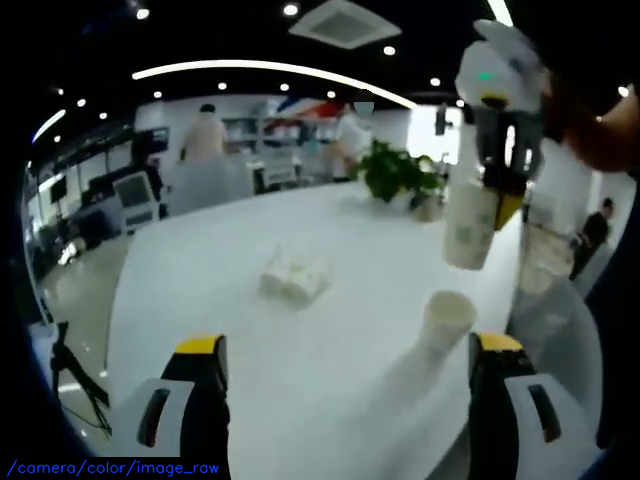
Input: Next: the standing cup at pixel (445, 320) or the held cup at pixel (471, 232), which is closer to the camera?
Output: held cup
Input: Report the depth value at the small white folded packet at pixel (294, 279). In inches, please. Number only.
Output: 14.8
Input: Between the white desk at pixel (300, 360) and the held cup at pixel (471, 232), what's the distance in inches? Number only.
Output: 10.9
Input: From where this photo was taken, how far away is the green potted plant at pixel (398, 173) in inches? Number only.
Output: 29.7
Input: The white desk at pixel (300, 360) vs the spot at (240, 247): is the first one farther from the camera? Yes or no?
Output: no
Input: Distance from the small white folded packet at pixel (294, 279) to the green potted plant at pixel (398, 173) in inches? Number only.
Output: 23.1
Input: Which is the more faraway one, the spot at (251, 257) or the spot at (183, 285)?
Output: spot at (251, 257)
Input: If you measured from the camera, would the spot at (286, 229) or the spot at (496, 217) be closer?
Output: spot at (496, 217)
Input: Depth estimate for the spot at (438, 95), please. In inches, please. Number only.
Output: 149.4
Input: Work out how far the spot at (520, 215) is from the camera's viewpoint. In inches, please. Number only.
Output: 47.8
